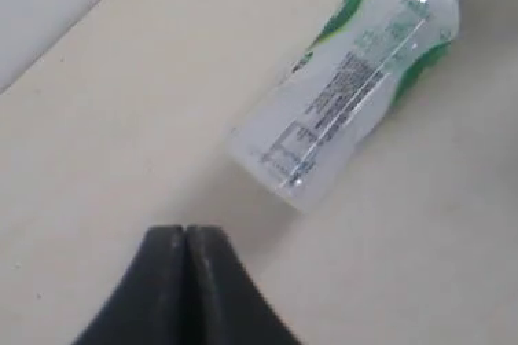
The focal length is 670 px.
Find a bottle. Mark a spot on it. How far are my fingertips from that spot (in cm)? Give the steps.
Where the fingertips would meet: pixel (193, 277), depth ~ 12.0 cm
Bottle: pixel (393, 25), depth ~ 35.7 cm
Forward = object depth - fingertip depth = 35.7 - 12.0 = 23.7 cm
Right of the fingertips ~ 10.9 cm
Down from the fingertips ~ -7.0 cm
Total distance = sqrt(forward**2 + right**2 + down**2) = sqrt(23.7**2 + 10.9**2 + (-7.0)**2) = 27.0 cm
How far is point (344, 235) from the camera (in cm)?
39.5
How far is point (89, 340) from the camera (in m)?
0.080
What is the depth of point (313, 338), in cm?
38.6
